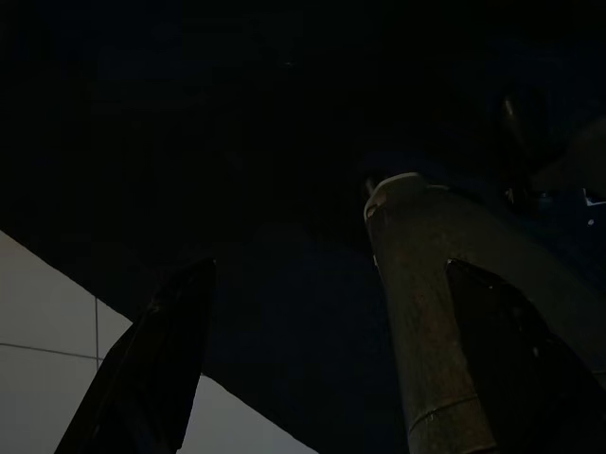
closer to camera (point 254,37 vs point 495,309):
Point 495,309.
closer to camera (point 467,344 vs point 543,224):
Point 467,344.
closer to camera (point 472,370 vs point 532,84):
Point 472,370.
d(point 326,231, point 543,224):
0.318m.
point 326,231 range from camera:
0.590m.
